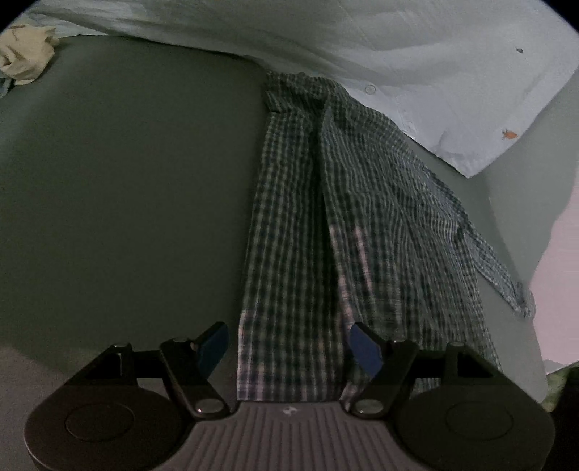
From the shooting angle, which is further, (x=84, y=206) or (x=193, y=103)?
(x=193, y=103)

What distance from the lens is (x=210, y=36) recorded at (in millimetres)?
400

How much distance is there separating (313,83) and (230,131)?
0.249m

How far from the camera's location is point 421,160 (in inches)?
22.61

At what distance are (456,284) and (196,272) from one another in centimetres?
38.2

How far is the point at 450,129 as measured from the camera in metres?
0.560

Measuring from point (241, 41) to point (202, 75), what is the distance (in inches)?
5.66

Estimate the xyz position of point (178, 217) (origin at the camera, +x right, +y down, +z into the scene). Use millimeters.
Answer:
(-105, -37, 231)

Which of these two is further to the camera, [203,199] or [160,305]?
[203,199]

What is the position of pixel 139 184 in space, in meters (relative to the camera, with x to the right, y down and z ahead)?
(-0.150, -0.071, 0.226)

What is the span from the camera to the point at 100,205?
0.197 m

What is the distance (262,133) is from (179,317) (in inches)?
10.91

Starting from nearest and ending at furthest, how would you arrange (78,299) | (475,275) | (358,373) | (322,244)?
1. (78,299)
2. (358,373)
3. (322,244)
4. (475,275)

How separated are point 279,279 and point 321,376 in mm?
86

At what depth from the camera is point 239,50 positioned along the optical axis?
0.443 metres

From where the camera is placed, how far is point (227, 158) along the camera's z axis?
297 millimetres

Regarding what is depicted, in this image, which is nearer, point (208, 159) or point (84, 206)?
point (84, 206)

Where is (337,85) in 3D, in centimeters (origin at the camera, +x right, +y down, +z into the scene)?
(8.9, -35.2, 47.3)

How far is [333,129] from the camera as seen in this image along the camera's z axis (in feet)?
1.212

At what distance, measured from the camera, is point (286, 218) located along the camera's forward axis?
26.0 cm

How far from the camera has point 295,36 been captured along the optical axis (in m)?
0.409

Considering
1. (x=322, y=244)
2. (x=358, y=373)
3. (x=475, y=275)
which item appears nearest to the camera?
(x=358, y=373)

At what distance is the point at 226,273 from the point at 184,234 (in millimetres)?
51
